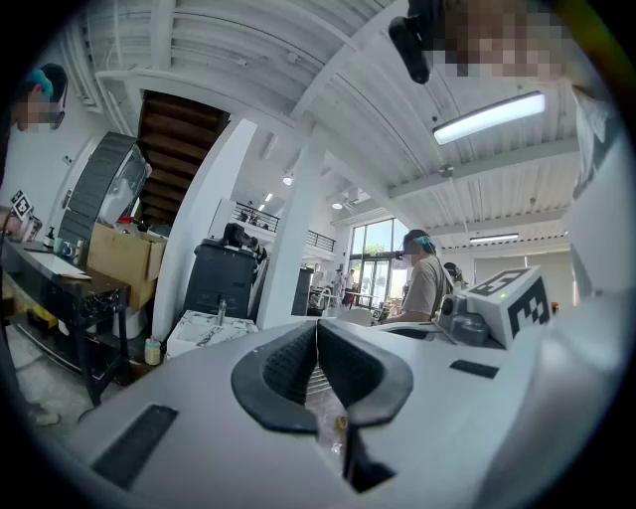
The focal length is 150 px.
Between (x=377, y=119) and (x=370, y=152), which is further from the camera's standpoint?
(x=370, y=152)

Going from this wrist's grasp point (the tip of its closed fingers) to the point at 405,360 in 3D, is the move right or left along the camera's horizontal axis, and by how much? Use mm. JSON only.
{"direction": "right", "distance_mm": 32}

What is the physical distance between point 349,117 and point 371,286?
6136 mm

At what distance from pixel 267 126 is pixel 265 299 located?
175.5 centimetres

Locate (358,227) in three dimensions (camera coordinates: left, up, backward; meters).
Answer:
(-2.106, 1.148, -7.301)

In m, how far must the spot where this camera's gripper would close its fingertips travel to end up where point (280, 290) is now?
1.07

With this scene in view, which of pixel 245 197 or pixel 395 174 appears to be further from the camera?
pixel 245 197

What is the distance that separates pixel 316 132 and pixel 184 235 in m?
1.70

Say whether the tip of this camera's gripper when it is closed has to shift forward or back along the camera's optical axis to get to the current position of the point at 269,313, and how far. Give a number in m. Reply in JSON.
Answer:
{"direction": "forward", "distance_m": 0.939}

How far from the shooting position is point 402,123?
1.20 meters

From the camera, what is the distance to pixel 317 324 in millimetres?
102

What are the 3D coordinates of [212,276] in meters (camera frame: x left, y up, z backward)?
(0.869, -0.225, -1.097)

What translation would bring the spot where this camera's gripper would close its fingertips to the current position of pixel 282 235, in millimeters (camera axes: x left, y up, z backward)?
(277, 173, -1074)

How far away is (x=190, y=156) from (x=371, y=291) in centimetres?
694.2

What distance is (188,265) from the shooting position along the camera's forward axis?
4.264 feet

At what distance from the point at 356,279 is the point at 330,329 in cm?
670.9

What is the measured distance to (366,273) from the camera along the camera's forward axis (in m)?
6.48

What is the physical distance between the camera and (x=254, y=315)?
5.076 ft

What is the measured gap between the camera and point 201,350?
56mm

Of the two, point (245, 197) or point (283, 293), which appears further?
point (245, 197)

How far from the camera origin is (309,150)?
138.9cm

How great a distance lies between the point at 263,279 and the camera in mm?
1651

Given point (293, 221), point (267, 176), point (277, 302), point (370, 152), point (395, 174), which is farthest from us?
point (267, 176)

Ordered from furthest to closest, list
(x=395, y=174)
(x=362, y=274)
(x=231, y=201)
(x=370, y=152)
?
1. (x=362, y=274)
2. (x=231, y=201)
3. (x=395, y=174)
4. (x=370, y=152)

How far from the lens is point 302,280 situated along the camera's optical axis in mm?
1694

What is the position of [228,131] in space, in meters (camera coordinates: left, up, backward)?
(0.869, 1.170, -1.121)

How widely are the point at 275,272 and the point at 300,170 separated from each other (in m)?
0.98
